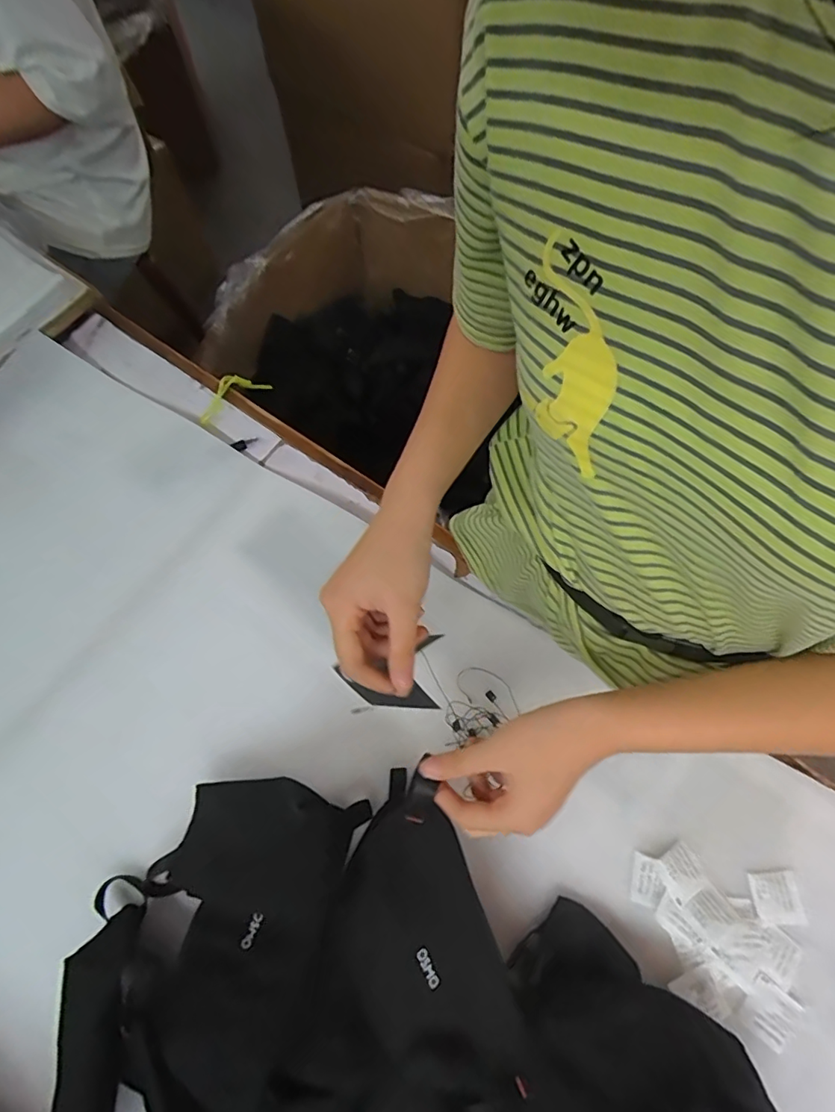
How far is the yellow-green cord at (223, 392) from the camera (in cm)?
69.2
